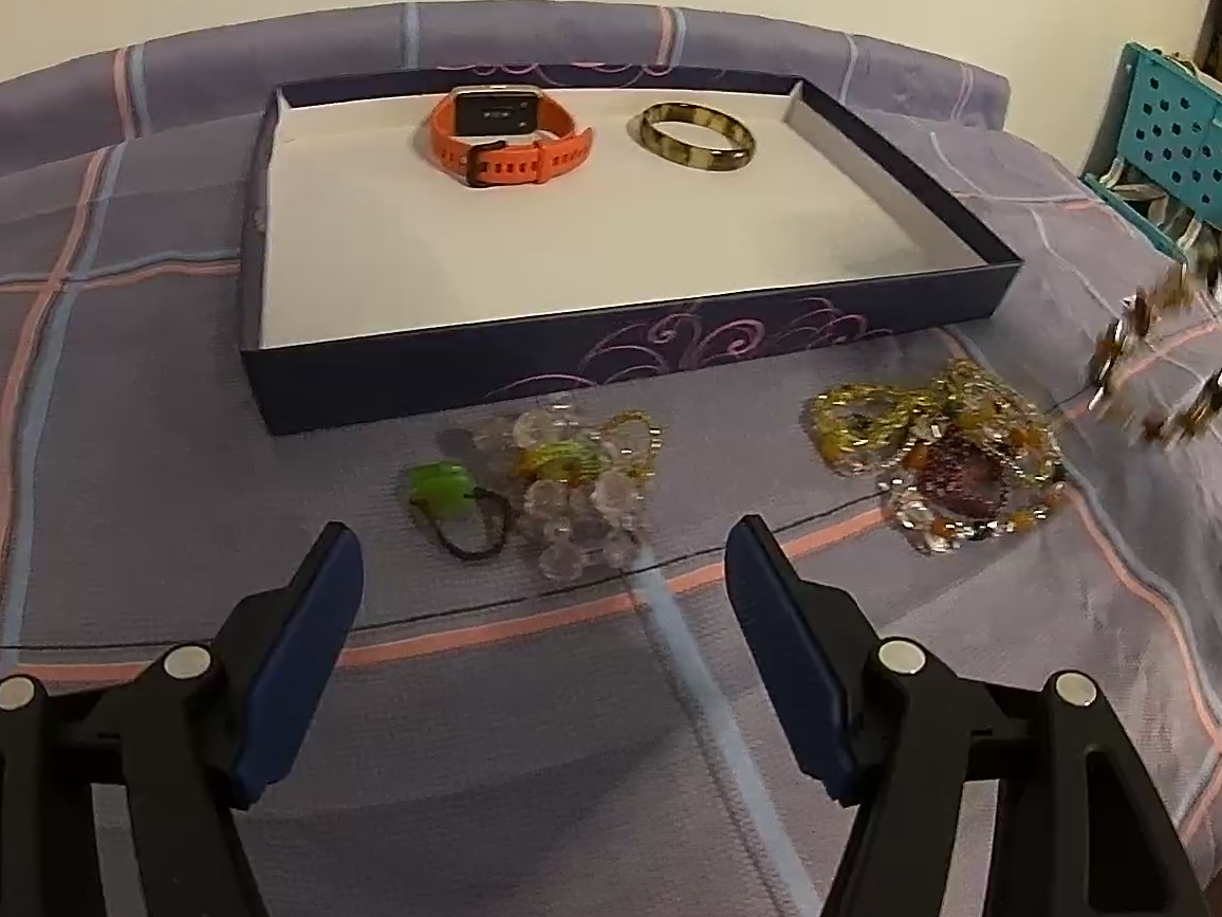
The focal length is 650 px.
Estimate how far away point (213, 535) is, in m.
0.144
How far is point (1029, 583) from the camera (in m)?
0.150
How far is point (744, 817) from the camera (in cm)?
10.8
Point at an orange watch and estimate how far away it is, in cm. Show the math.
Location: (480, 127)
Opposite edges: (430, 136), (592, 136)
Apparent size = 592 - 430 = 162 px
Real size ~ 7.0 cm
Depth = focal length * real size / apparent size = 650 * 7.0 / 162 = 28.1 cm
